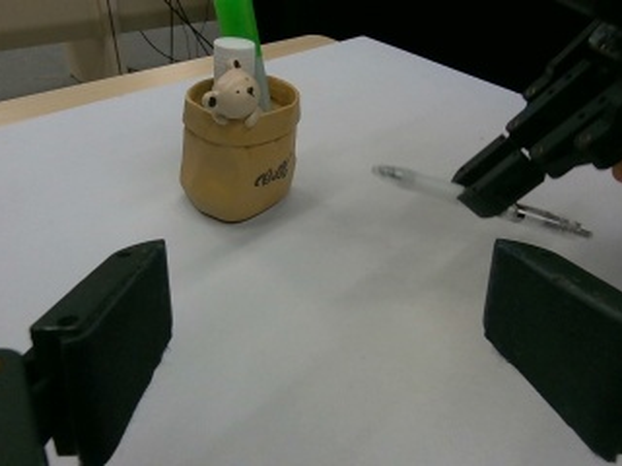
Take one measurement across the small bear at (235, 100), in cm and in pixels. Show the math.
Actual size ≈ 3.2 cm
Edge pixels: (218, 123), (253, 78)
Apparent size = √((253 − 218)² + (123 − 78)²) = 57 px
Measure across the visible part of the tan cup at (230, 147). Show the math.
Actual size ≈ 7.5 cm
Edge pixels: (184, 146), (295, 150)
Apparent size = √((295 − 184)² + (150 − 146)²) = 111 px
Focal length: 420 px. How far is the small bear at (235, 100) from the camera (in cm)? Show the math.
Distance from the camera = focal length × actual size ÷ apparent size = 420 × 3.2 ÷ 57 = 23.6 cm
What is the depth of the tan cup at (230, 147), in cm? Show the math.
Distance from the camera = focal length × actual size ÷ apparent size = 420 × 7.5 ÷ 111 = 28.4 cm
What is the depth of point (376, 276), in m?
0.27
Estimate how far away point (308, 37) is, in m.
0.68
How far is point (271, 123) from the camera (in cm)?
26.1
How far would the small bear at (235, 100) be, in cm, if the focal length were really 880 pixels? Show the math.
Distance from the camera = focal length × actual size ÷ apparent size = 880 × 3.2 ÷ 57 = 49.4 cm
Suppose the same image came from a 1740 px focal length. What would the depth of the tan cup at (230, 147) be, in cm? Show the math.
Distance from the camera = focal length × actual size ÷ apparent size = 1740 × 7.5 ÷ 111 = 117.6 cm
